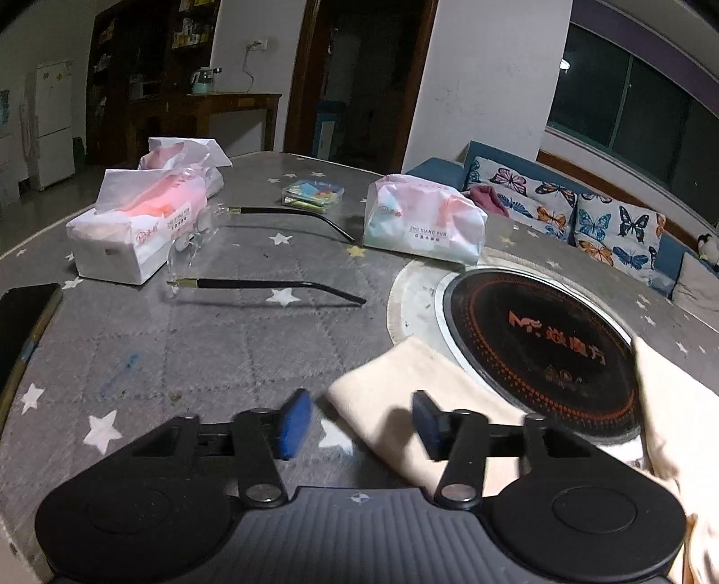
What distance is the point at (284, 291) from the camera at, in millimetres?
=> 252 millimetres
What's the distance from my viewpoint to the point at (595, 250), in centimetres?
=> 146.7 centimetres
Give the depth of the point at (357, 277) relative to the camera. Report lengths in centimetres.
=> 28.9 centimetres
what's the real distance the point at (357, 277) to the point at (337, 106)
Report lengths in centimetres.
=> 327.0 centimetres
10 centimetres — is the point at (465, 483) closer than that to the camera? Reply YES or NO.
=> YES
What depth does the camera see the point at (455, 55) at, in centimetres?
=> 144.9 centimetres
